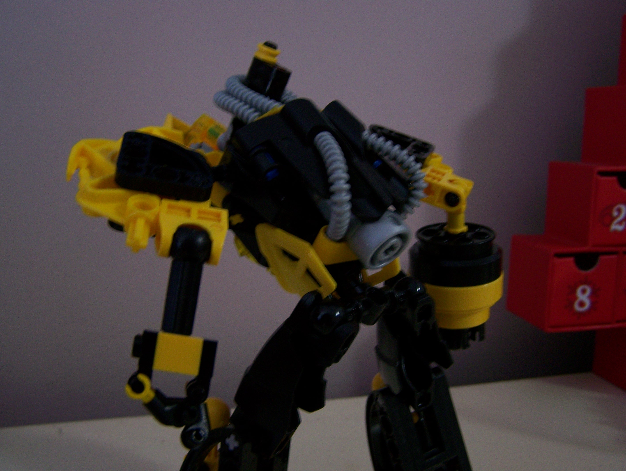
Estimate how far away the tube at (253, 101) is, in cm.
22.3
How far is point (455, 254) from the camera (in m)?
0.216
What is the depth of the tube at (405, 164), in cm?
19.7
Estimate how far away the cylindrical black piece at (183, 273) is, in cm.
15.0
